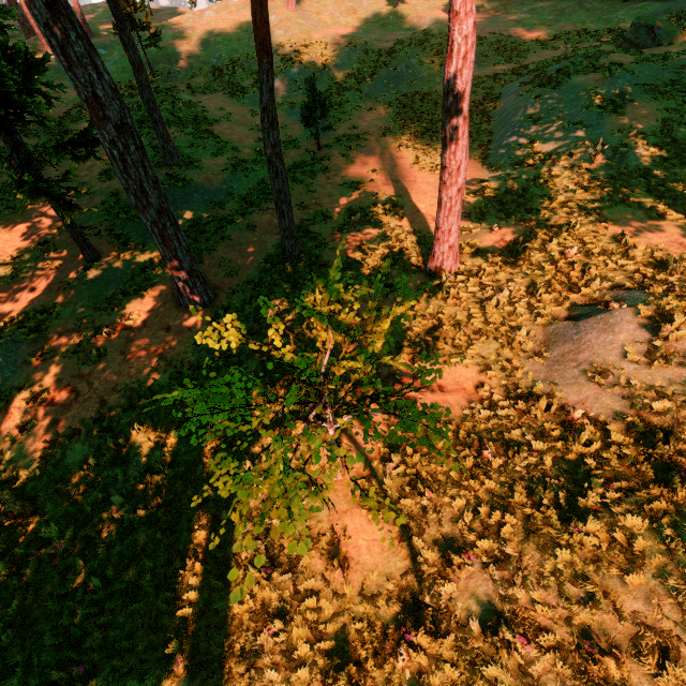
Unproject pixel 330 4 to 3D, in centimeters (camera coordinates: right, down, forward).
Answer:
(-129, -3540, 3591)

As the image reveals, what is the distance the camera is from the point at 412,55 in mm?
26203

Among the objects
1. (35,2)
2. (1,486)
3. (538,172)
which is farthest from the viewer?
(538,172)

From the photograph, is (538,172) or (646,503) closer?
(646,503)

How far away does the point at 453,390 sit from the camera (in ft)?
29.6

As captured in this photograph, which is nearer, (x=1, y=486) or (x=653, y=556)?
(x=653, y=556)

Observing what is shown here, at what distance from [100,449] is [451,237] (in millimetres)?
11665

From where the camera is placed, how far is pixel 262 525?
335cm

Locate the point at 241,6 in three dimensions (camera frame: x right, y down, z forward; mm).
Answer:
(-11222, -37228, 38000)

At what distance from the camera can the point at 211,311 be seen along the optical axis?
12.1 metres

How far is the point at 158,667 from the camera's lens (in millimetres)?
5824

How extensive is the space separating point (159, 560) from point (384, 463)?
5053 mm

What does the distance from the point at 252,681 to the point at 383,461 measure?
438 centimetres

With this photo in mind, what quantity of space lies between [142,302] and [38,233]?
292 inches

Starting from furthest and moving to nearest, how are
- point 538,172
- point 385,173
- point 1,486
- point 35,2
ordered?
point 385,173 > point 538,172 > point 1,486 > point 35,2

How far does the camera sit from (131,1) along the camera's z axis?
24.3 m

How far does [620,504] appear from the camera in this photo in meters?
5.86

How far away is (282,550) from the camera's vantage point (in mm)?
7008

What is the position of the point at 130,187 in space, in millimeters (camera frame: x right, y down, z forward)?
(-5723, -4195, 9227)

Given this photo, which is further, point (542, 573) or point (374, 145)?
point (374, 145)

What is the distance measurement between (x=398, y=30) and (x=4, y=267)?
36881 mm

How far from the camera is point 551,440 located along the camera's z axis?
23.7ft

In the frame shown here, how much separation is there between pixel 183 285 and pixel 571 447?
1180cm
